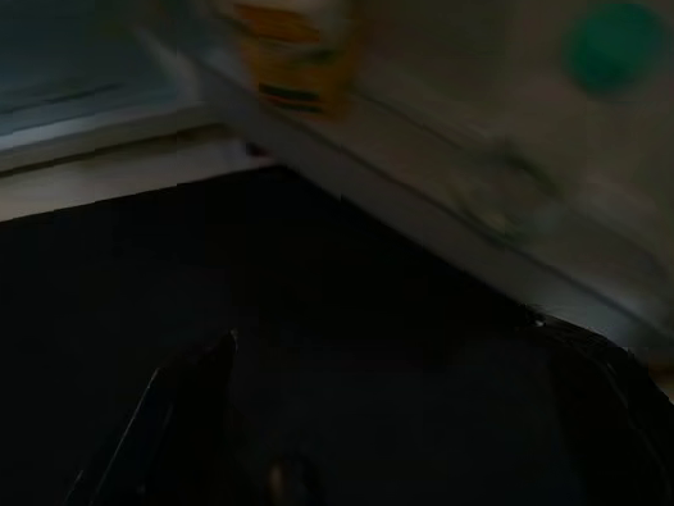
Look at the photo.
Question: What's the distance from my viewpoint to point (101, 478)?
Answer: 68 millimetres

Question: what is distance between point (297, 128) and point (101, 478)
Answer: 309 millimetres

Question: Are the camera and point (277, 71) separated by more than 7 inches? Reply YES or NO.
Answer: YES

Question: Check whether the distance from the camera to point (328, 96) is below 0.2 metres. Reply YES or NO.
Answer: NO

